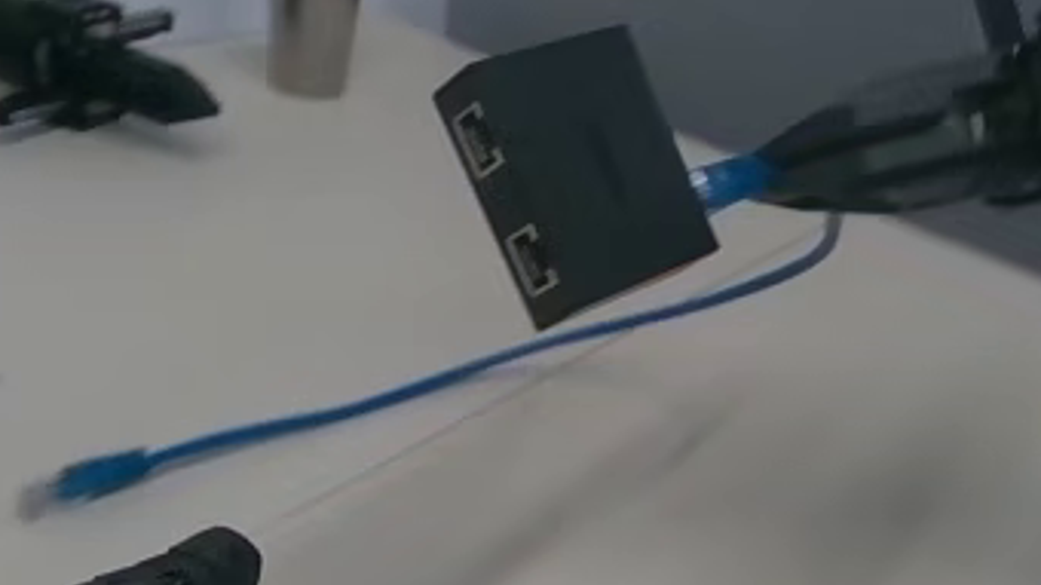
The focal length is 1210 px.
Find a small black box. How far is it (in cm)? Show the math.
Pixel: (564, 139)
Edge pixels: (524, 49), (630, 287)
Apparent size = sqrt((630 - 524)^2 + (287 - 49)^2) = 261 px
True size ≈ 6.1 cm
Distance from the camera = focal length * true size / apparent size = 1210 * 6.1 / 261 = 28.3 cm
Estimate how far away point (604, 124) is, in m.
0.291
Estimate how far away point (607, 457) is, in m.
0.450
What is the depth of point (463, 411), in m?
0.458
